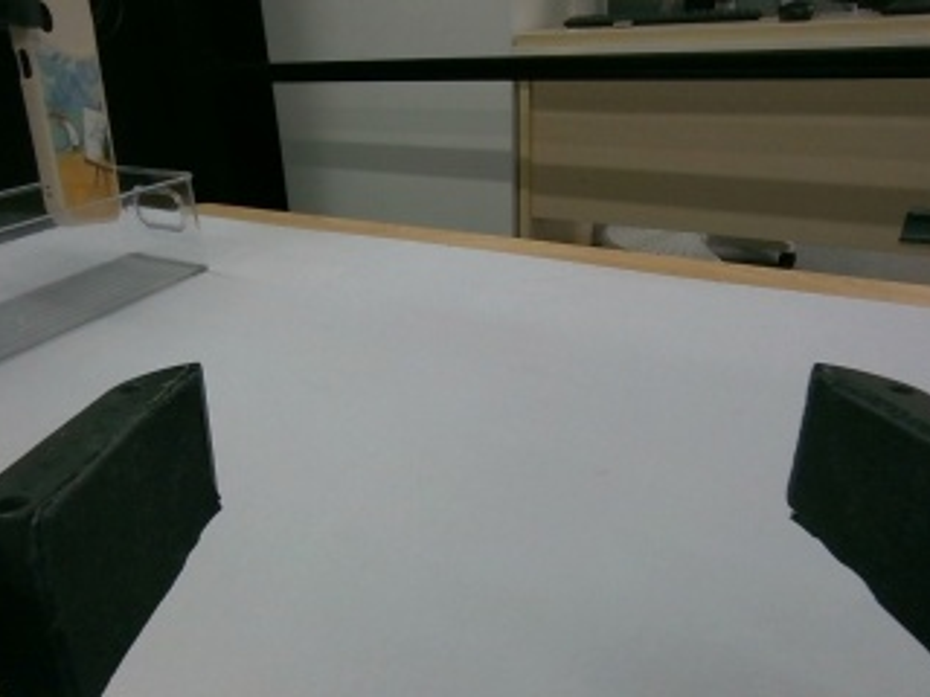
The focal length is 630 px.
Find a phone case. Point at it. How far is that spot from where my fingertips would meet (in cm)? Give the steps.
Where the fingertips would meet: pixel (493, 384), depth ≈ 11.2 cm
Phone case: pixel (56, 47), depth ≈ 39.9 cm
Forward = object depth − fingertip depth = 39.9 − 11.2 = 28.7 cm
Right of the fingertips ≈ -25.5 cm
Down from the fingertips ≈ -19.8 cm
Straight-line distance = √(forward² + right² + down²) = √(28.7² + (-25.5)² + (-19.8)²) = 43.2 cm
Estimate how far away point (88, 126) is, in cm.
42.5
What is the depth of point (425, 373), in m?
0.33
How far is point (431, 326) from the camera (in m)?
0.38
